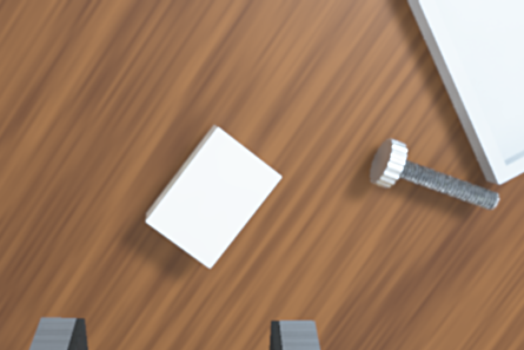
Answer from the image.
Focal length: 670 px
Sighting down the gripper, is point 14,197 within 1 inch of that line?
no
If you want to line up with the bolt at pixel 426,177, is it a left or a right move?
right
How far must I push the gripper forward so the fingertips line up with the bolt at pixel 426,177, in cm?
10.4 centimeters
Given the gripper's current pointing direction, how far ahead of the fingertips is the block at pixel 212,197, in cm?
9.0 centimeters
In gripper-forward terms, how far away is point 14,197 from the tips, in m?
0.100 meters
